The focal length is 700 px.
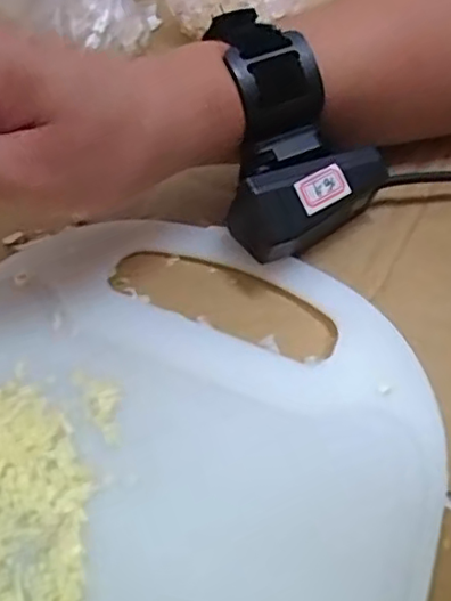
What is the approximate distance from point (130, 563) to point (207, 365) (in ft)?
0.240

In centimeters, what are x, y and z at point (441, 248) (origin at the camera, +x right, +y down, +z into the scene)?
(9.7, -2.4, 31.5)

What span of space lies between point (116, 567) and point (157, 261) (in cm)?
12.4

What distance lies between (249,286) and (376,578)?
0.391 feet

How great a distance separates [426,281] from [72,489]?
163mm

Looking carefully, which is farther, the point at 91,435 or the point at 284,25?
the point at 284,25

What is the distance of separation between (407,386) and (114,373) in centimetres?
11.1

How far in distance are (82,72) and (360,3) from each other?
145 millimetres

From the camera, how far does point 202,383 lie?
278mm

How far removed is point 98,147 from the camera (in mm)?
245

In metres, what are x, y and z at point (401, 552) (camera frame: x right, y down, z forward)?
(0.056, 0.078, 0.243)

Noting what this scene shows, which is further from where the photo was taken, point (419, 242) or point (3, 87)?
point (419, 242)

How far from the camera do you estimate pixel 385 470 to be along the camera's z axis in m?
0.256

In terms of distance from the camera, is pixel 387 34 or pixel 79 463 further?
pixel 387 34

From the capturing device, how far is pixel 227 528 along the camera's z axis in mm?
251

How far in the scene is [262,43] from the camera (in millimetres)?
274

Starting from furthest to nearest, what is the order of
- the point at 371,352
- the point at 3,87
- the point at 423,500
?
the point at 371,352 > the point at 423,500 > the point at 3,87

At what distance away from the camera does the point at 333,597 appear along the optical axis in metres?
0.238

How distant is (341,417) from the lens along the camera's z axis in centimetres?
26.5

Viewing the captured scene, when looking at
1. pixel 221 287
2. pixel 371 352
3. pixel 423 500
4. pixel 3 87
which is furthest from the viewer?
pixel 221 287

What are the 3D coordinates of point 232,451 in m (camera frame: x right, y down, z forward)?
(0.003, 0.052, 0.263)

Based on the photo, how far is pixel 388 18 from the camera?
29.8cm

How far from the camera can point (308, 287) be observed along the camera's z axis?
0.962ft
